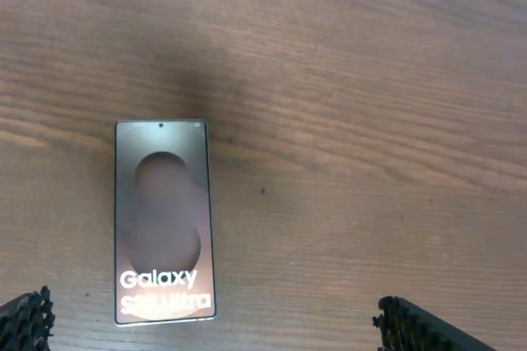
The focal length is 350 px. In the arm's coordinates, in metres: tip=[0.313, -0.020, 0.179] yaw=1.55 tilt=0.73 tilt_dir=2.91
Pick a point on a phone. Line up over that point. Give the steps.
Phone: at (164, 284)
Going straight down, the gripper lands at: (178, 295)
Gap right in the image ≈ -0.011 m
Gap up in the image ≈ 0.008 m
Image right, in the arm's axes = (cos(yaw), sin(yaw)) = (cos(1.55), sin(1.55)) = (0.021, 1.000)
Image up, in the arm's axes = (-sin(yaw), cos(yaw)) = (-1.000, 0.021)
Move = gap right · image right + gap up · image up = -0.011 · (0.021, 1.000) + 0.008 · (-1.000, 0.021) = (-0.008, -0.011) m
New position = tip + move = (0.313, -0.020) + (-0.008, -0.011) = (0.305, -0.031) m
Distance to move = √((-0.008)² + (-0.011)²) = 0.014 m
Lined up to begin with (within 0.02 m)? 0.014 < 0.02, so yes
